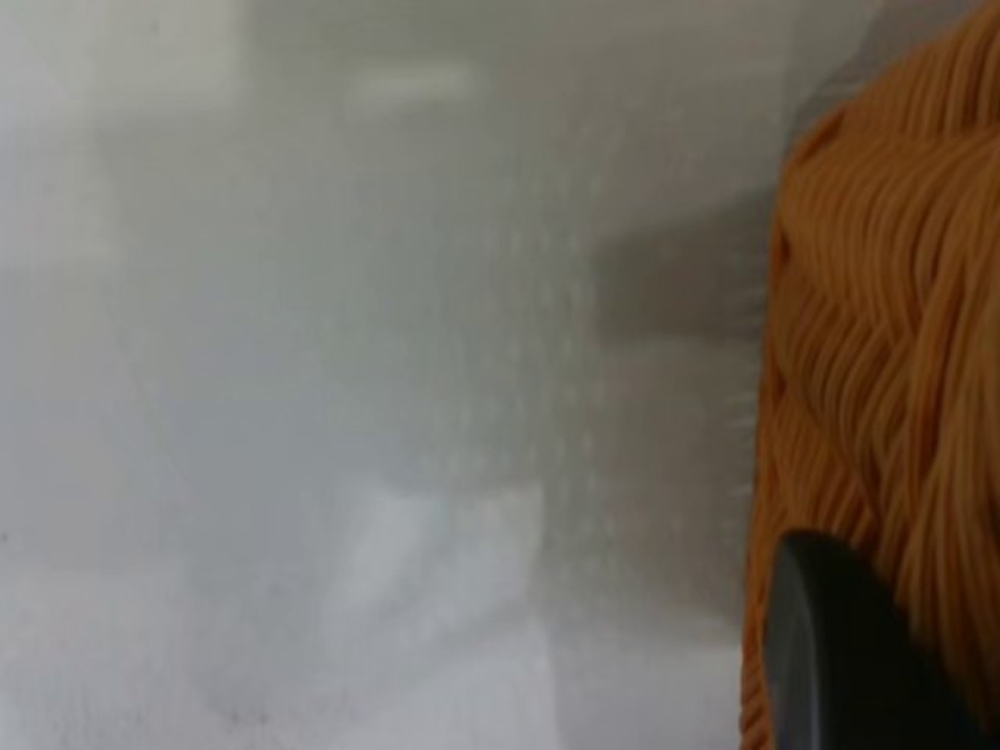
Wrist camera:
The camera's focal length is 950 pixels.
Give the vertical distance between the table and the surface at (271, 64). around 0.0 cm
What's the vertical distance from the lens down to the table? around 16.5 cm
